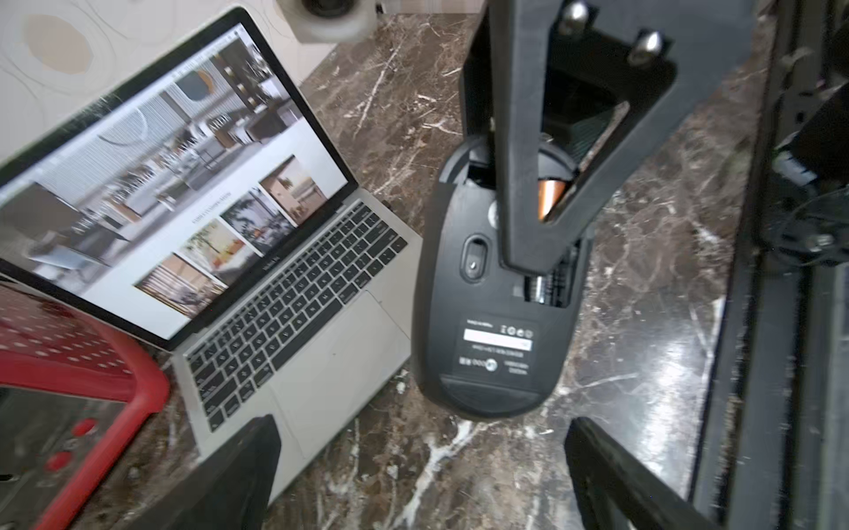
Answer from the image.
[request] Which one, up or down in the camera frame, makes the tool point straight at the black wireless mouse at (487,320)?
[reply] For the jaws to point directly at the black wireless mouse at (487,320), the camera frame direction is up.
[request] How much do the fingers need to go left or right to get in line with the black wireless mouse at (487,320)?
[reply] Relative to the jaws, the side-to-side position of the black wireless mouse at (487,320) is 2.2 cm right.
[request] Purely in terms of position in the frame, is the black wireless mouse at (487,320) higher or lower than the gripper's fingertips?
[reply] The black wireless mouse at (487,320) is higher in the frame.
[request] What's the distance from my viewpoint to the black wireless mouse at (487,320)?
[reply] Along the camera's viewing axis, the black wireless mouse at (487,320) is 9.7 cm out.
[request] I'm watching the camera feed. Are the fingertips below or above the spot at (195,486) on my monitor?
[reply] The fingertips appear above the spot at (195,486) in the 2D image.
